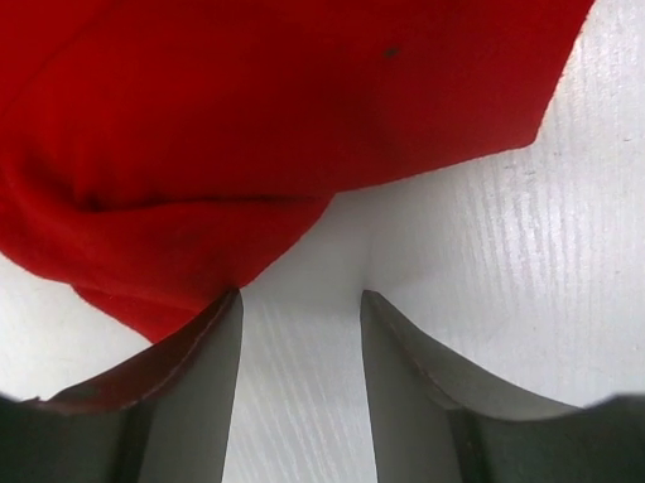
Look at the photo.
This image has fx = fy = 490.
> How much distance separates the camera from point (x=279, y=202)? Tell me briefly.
Measured from the camera, point (x=279, y=202) is 13.7 centimetres away.
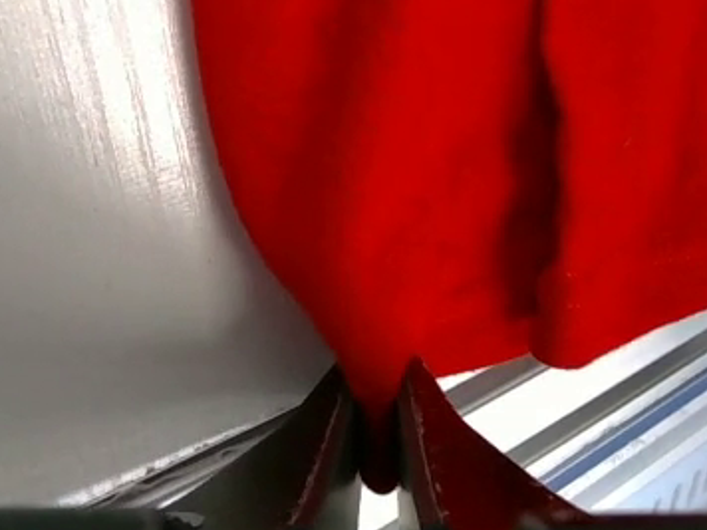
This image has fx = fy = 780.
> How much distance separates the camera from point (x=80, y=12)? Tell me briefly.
Measured from the camera, point (x=80, y=12) is 9.6 centimetres away.
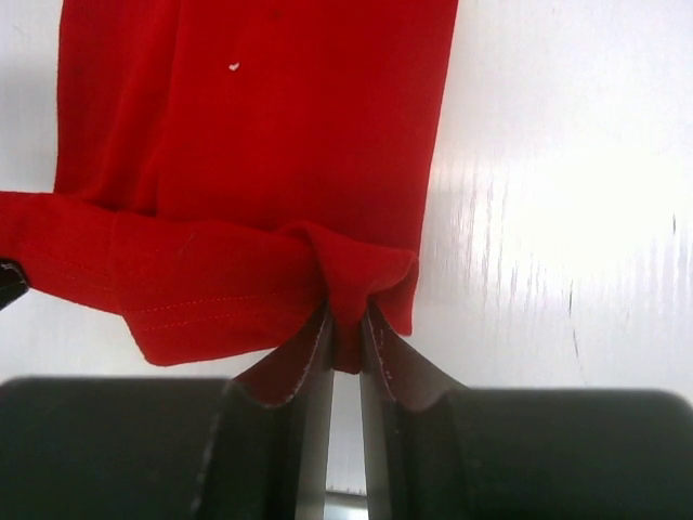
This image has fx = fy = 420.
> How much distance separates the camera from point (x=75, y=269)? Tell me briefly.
Measured from the camera, point (x=75, y=269) is 14.8 centimetres away.
